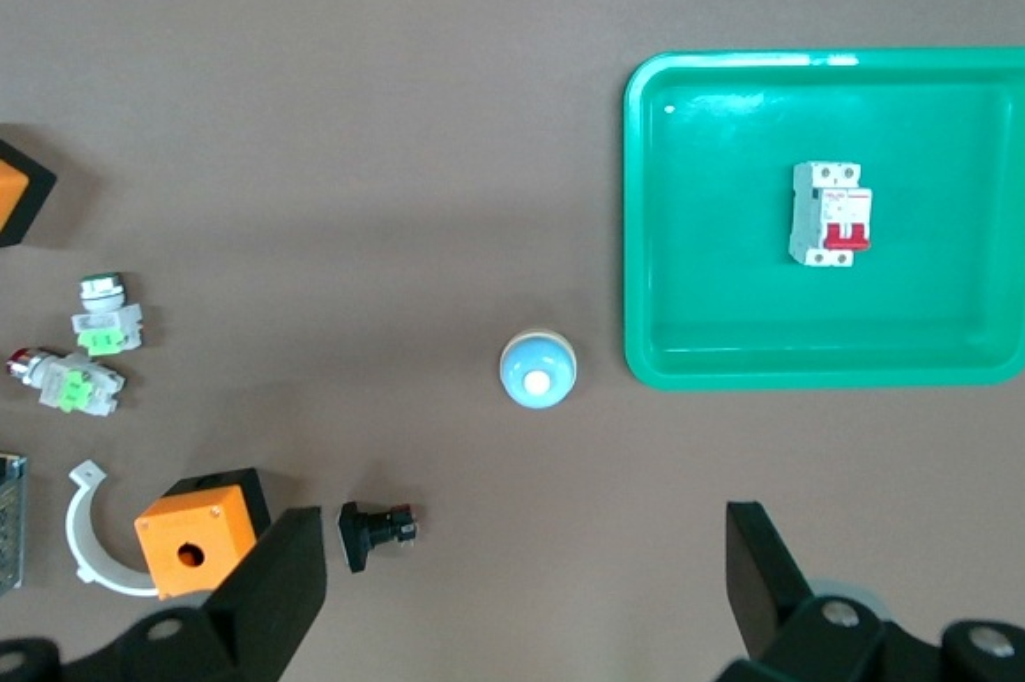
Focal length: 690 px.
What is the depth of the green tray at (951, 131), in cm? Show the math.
Real span ≈ 26.3 cm
Opposite edges: (843, 51), (848, 385)
Span in the image = √((848 - 843)² + (385 - 51)²) = 334 px
Distance = focal length · real span / span in the image = 690 · 26.3 / 334 = 54.3 cm
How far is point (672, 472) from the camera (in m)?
0.599
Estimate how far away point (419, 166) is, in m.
0.545
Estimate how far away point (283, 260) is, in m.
0.560
